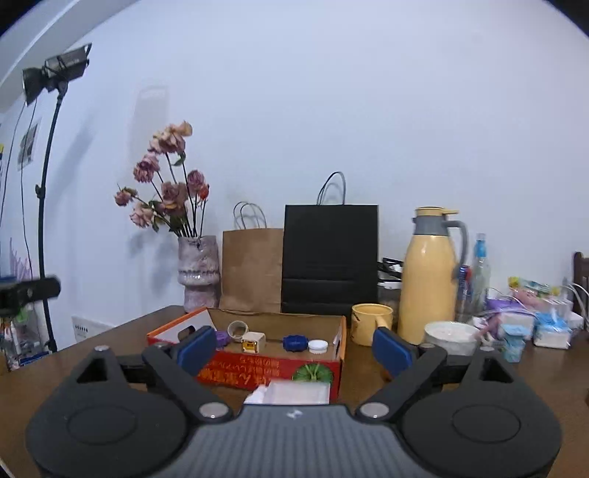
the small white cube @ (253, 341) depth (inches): 21.1
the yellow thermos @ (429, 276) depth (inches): 21.4
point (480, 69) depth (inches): 25.4
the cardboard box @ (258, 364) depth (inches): 14.9
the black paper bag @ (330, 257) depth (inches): 28.1
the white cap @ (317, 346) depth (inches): 21.7
